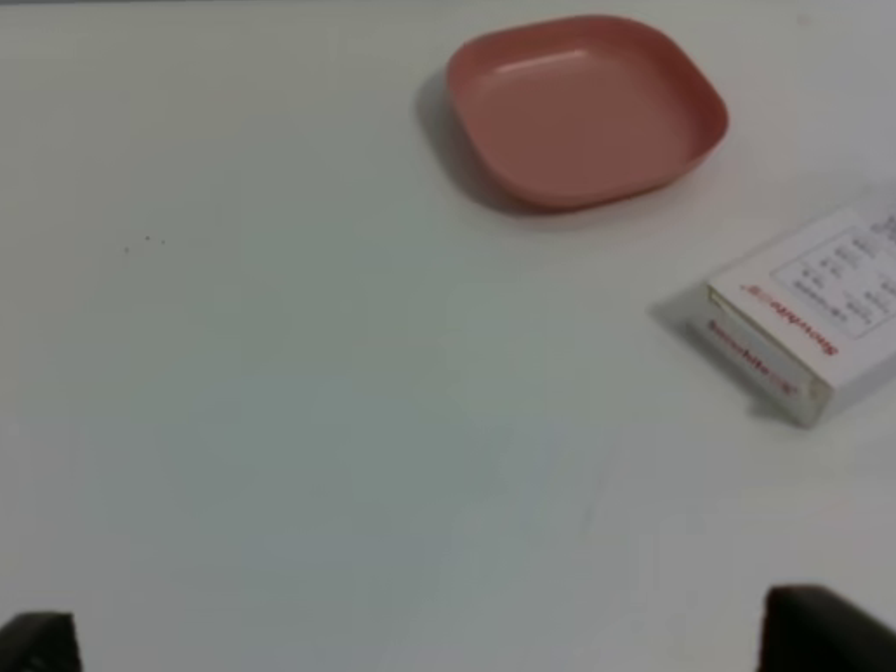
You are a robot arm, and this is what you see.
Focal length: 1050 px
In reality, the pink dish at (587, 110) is 132 mm wide.
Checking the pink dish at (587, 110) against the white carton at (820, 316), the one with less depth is the white carton.
